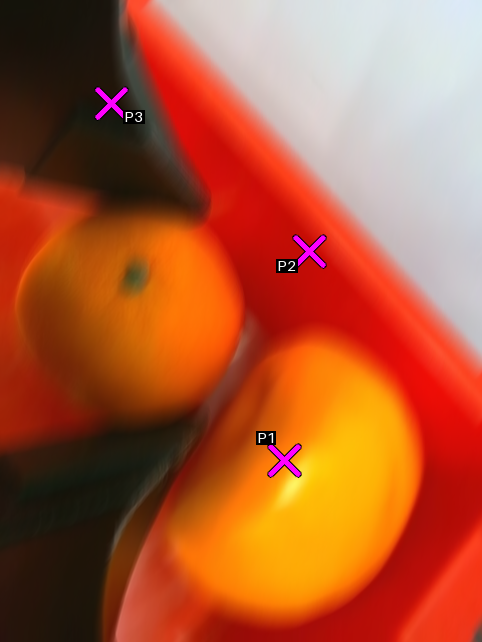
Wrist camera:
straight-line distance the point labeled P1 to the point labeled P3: 88 mm
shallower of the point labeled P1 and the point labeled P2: the point labeled P1
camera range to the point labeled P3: 66 mm
